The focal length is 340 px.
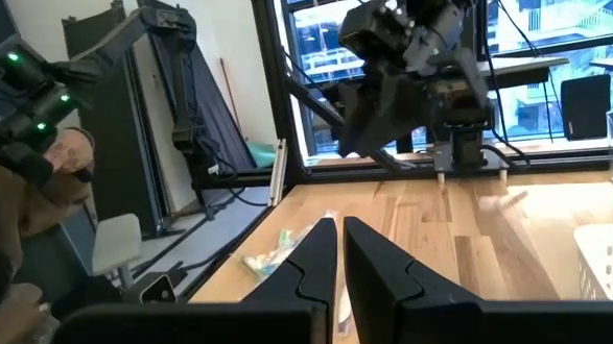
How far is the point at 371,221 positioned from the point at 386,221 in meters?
0.024

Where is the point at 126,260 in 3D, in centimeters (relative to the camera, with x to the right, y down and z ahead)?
(-34.5, 17.0, 65.4)

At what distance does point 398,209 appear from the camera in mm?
563

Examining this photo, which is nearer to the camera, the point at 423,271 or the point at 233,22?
the point at 423,271

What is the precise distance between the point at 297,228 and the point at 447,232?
22.9cm

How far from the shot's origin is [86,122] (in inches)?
103.76

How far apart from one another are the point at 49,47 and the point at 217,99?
133.4 cm

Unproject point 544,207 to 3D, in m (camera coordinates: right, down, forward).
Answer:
(0.345, 0.052, 0.482)

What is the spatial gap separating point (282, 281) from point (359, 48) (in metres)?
0.309

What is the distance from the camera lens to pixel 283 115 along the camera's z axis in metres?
0.715

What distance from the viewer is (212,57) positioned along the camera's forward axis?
3480 mm

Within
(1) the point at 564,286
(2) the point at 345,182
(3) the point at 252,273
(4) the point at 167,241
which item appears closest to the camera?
(1) the point at 564,286

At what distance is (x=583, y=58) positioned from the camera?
294.0 cm

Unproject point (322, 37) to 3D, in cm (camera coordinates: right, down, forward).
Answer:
(16.3, -139.2, 347.1)

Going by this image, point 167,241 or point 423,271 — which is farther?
point 167,241

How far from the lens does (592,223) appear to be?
1.395ft

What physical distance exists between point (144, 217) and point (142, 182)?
0.919 ft

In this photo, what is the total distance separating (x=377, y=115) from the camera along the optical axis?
0.315m

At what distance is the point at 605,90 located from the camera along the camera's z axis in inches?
100.16

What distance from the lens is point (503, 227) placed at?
0.453 metres

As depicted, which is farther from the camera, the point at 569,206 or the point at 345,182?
the point at 345,182

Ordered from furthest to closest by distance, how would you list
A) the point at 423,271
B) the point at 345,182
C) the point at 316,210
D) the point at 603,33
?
the point at 603,33 → the point at 345,182 → the point at 316,210 → the point at 423,271

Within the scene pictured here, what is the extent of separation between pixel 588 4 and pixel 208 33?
136.06 inches
